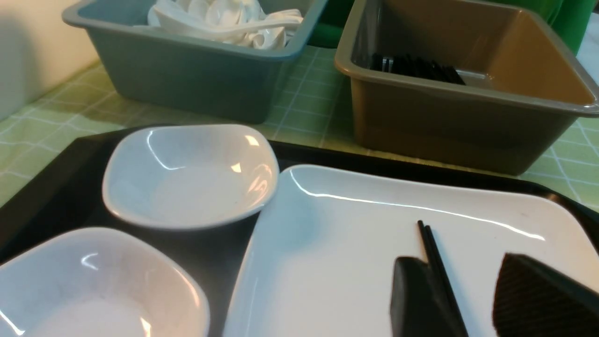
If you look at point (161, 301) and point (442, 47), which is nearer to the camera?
point (161, 301)

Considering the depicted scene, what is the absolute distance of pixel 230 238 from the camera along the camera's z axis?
0.312m

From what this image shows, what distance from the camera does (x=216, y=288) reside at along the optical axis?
0.275 meters

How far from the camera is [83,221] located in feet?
1.031

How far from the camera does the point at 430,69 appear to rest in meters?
0.574

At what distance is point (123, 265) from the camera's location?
273mm

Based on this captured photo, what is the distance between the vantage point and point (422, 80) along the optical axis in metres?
0.359

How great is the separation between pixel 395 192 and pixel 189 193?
0.172 metres

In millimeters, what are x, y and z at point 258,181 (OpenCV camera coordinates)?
(-33, 7, 347)

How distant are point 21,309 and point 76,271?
34 millimetres

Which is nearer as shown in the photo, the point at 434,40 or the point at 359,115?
the point at 359,115

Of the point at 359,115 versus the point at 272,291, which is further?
the point at 359,115

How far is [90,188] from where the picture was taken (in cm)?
32.9

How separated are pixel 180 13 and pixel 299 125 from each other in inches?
7.34

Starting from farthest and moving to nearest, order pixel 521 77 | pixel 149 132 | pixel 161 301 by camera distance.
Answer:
pixel 521 77 → pixel 149 132 → pixel 161 301

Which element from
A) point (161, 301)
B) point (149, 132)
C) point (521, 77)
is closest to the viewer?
point (161, 301)

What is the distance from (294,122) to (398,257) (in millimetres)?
208

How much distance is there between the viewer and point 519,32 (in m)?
0.534

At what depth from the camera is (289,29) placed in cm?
49.6

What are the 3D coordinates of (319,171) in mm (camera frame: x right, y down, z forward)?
(19, -1, 363)

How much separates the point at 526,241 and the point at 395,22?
365 mm

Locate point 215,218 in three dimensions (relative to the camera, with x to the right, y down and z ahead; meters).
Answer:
(-0.058, 0.032, 0.299)

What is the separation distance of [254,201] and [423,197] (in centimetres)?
14.5
